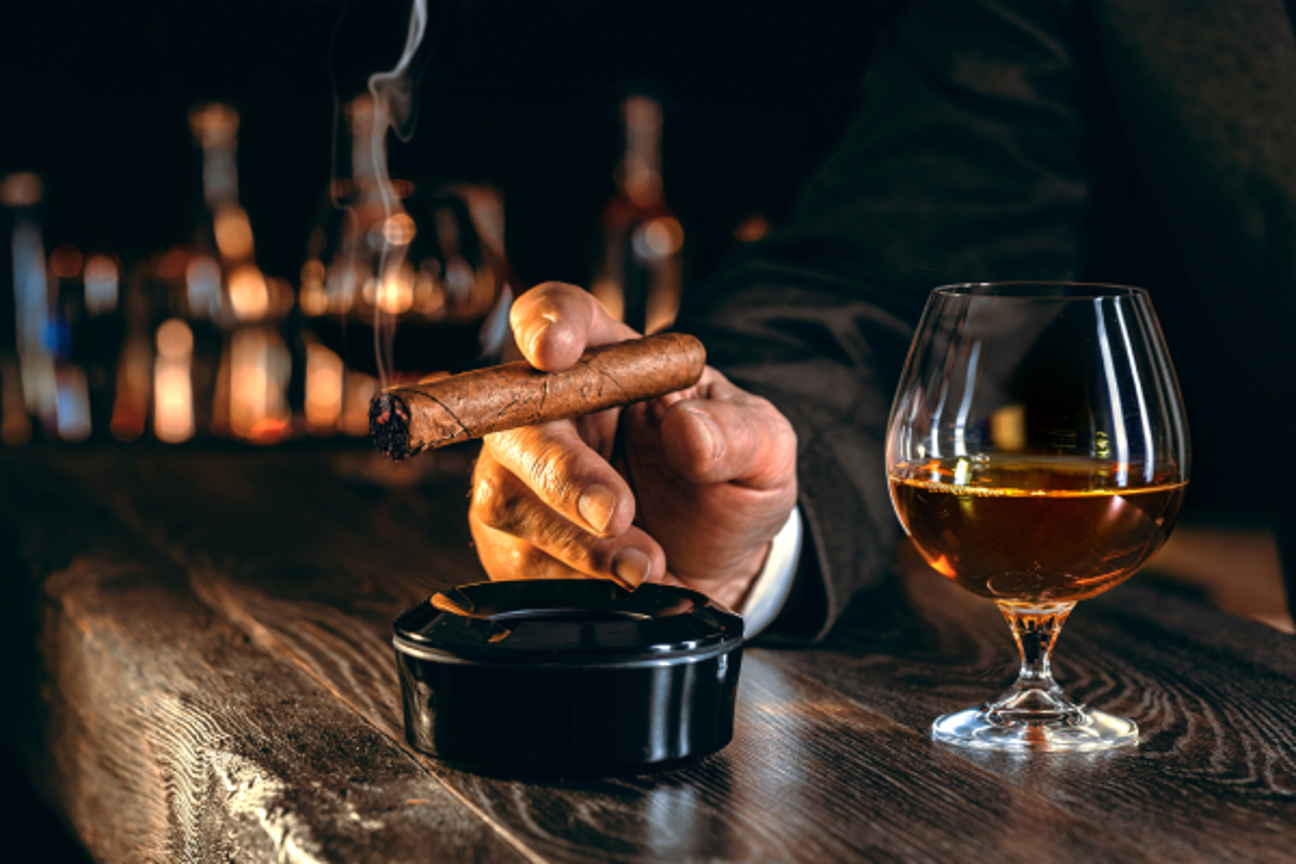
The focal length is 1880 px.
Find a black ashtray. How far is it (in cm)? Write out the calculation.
Pixel: (567, 675)
Endpoints: (402, 675), (735, 675)
Span in pixels = 735 − 402 = 333 px
Physical span ≈ 9.4 cm
Distance = focal length × physical span ÷ span in pixels = 1880 × 9.4 ÷ 333 = 53.1 cm
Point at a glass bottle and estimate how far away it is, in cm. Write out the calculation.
Pixel: (640, 230)
Endpoints: (640, 93), (640, 331)
Span in pixels = 331 − 93 = 238 px
Physical span ≈ 21.2 cm
Distance = focal length × physical span ÷ span in pixels = 1880 × 21.2 ÷ 238 = 167.5 cm
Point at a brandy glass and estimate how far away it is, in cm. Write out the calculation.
Pixel: (1037, 474)
Endpoints: (1029, 750), (1042, 284)
Span in pixels = √((1042 − 1029)² + (750 − 284)²) = 466 px
Physical span ≈ 14.2 cm
Distance = focal length × physical span ÷ span in pixels = 1880 × 14.2 ÷ 466 = 57.3 cm
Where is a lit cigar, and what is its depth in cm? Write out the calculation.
Pixel: (530, 394)
Endpoints: (370, 428), (703, 355)
Span in pixels = √((703 − 370)² + (428 − 355)²) = 341 px
Physical span ≈ 11.1 cm
Distance = focal length × physical span ÷ span in pixels = 1880 × 11.1 ÷ 341 = 61.2 cm
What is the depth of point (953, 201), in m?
0.92
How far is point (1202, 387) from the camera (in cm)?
109.2
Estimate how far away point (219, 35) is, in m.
1.58
